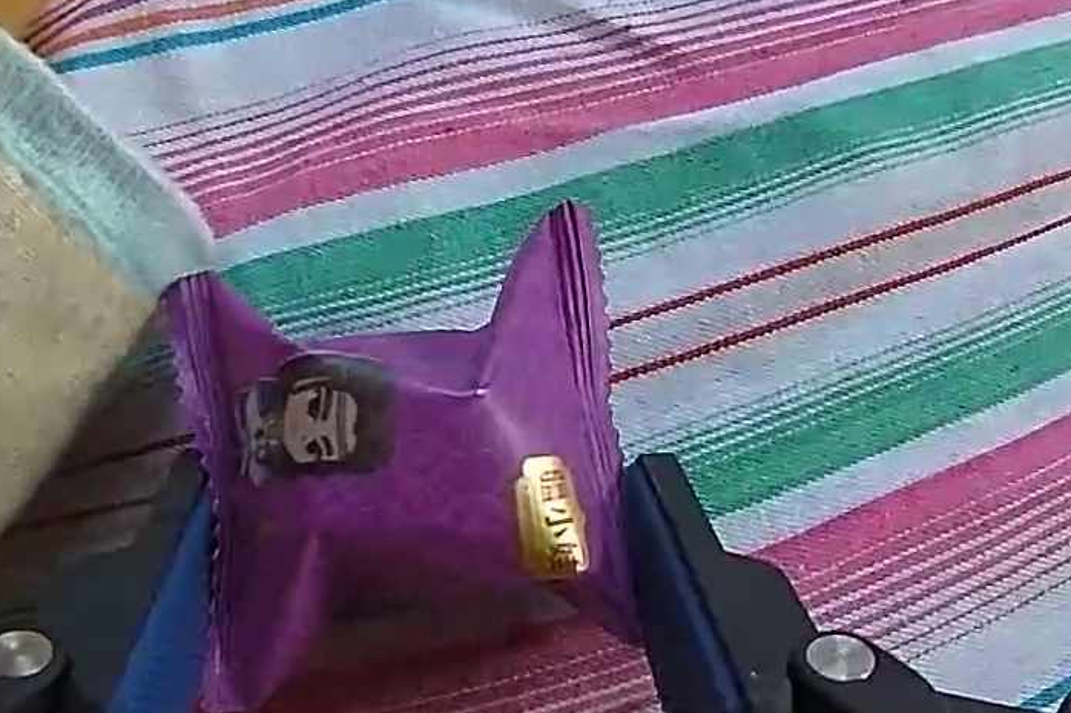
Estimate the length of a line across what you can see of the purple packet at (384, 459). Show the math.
Physical size: about 4.7 cm
Endpoints: (213, 491), (610, 419)
Apparent size = sqrt((610 - 213)^2 + (491 - 419)^2) = 403 px
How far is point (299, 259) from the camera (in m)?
0.147
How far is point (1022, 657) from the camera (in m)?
0.107
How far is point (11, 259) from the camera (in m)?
0.109
